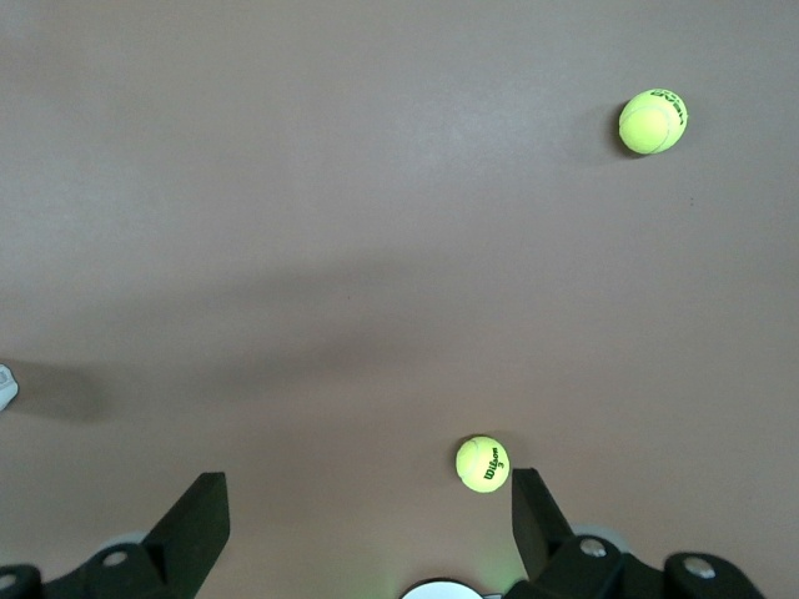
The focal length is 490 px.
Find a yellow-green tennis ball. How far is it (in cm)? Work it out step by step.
Position in the image: (653, 119)
Endpoints: (631, 100), (674, 143)
Span in the image = √((674 − 631)² + (143 − 100)²) = 61 px
Physical span ≈ 6.6 cm
Depth = focal length × physical span ÷ span in the image = 490 × 6.6 ÷ 61 = 53.0 cm
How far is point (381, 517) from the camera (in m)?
0.689
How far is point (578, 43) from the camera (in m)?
0.541
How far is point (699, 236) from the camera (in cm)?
59.0
